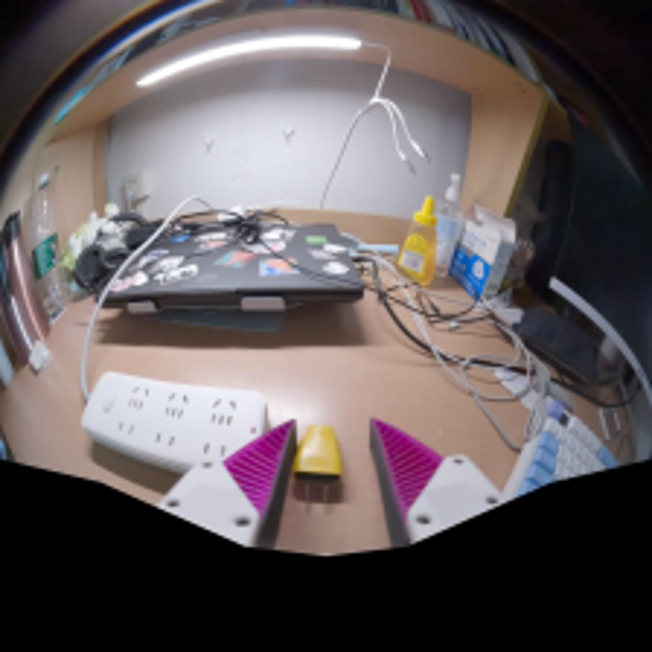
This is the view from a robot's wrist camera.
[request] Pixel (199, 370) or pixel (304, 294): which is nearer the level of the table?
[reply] Pixel (199, 370)
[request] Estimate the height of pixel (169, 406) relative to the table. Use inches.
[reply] About 1.2 inches
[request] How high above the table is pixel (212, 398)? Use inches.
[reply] About 1.2 inches
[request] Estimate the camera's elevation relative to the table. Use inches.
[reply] About 7.5 inches
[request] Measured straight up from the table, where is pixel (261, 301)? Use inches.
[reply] About 1.8 inches
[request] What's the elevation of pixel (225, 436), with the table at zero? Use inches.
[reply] About 1.2 inches
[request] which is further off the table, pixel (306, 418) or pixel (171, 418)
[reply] Pixel (171, 418)
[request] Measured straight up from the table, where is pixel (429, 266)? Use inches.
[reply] About 1.6 inches
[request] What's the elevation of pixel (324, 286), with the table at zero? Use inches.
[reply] About 2.3 inches
